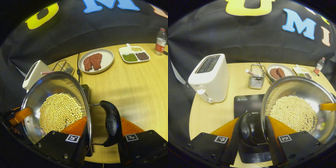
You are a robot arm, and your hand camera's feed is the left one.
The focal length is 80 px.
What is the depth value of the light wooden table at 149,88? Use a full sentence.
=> The depth of the light wooden table at 149,88 is 18.7 cm.
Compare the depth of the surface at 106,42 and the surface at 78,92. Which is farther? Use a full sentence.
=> Of the surface at 106,42 and the surface at 78,92, the one with the larger depth is the surface at 106,42.
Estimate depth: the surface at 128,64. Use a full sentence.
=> The surface at 128,64 sits 28.5 cm from the camera.
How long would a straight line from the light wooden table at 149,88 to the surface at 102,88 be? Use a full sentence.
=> From the light wooden table at 149,88 to the surface at 102,88 it is 18.2 cm.
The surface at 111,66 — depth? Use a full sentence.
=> The distance between the lens and the surface at 111,66 is 32.0 cm.
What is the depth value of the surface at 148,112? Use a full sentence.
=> The camera sees the surface at 148,112 at a depth of 15.3 cm.
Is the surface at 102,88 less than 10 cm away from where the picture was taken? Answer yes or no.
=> No
